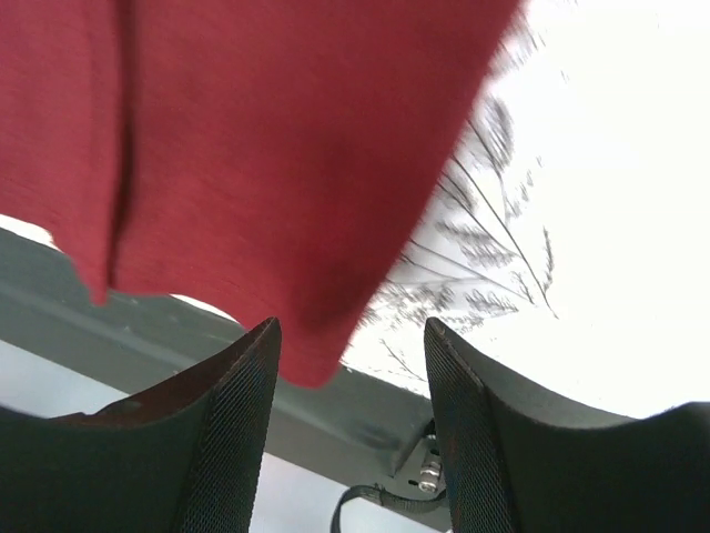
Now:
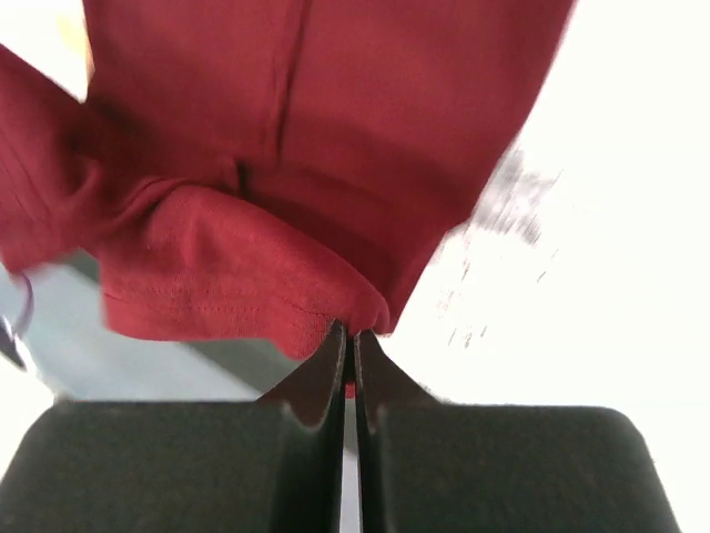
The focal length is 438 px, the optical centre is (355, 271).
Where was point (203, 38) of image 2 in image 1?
out of view
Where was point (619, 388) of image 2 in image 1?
[643, 333]
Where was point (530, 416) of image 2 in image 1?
on the gripper
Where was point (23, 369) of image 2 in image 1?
out of view
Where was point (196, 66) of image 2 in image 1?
out of view
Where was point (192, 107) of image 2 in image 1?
out of view
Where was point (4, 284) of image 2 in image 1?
out of view
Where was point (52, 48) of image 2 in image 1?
out of view
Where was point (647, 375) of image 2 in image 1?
[685, 311]
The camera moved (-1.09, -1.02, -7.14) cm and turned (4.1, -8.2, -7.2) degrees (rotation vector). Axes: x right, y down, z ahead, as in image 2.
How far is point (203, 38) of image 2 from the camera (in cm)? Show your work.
In image 1: out of view, so can't triangulate
Depth by eye: about 19.5 cm
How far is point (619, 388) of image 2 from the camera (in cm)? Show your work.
In image 1: (643, 333)
Lens distortion: small
Without the rotation = (643, 333) rotated by (-4.1, 8.2, 7.2) degrees = (735, 419)
Shift in x = 735 - 619 = 116 px
Pixels from centre = 735 - 355 = 380 px
Depth = (focal length * move right - pixels from centre * move ahead) / shift = (438 * (-1.09) - 380 * (-7.14)) / 116 = (-477.42 - (-2713.2)) / 116 = 2235.78 / 116 = 19.3 cm
